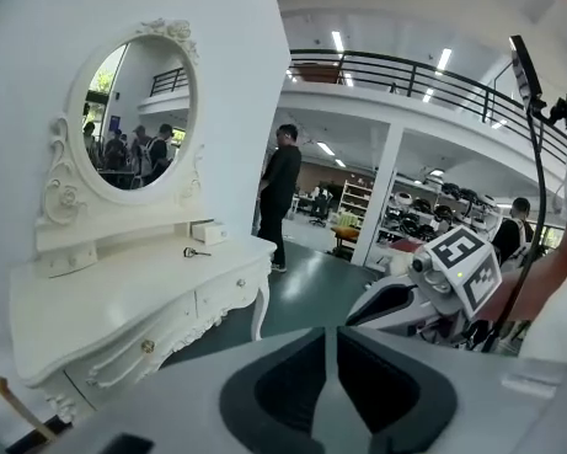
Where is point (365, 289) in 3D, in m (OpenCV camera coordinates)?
(1.107, 0.863, 2.272)

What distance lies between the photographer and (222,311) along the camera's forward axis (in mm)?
699

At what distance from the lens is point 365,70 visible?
2.658 meters

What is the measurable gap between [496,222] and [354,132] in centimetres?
328.6

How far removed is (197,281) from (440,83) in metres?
4.245

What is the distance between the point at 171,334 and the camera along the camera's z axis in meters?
0.478

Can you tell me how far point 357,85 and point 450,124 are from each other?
183.0 centimetres

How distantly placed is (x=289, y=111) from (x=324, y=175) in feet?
7.628

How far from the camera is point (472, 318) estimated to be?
127 millimetres

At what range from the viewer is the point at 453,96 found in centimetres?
206.9

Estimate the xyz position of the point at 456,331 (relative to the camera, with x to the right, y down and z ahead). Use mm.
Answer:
(191, 119, 133)

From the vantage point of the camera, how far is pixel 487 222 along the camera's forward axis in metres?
1.971

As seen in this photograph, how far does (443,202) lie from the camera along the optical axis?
2.502 m

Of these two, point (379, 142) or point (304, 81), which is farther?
point (379, 142)

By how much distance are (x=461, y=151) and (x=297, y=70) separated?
3.465 m

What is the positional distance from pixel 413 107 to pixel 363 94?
847 mm

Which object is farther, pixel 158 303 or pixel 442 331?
pixel 158 303

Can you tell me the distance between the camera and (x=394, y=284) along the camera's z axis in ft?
0.688

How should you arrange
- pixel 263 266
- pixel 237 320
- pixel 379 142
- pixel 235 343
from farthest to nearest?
pixel 379 142
pixel 237 320
pixel 235 343
pixel 263 266

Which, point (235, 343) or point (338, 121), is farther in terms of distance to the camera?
point (338, 121)

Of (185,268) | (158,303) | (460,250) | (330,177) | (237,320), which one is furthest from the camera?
(330,177)

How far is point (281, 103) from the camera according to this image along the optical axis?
320.3cm

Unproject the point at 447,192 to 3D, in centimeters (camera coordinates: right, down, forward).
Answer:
(262.9, -63.0, 230.1)
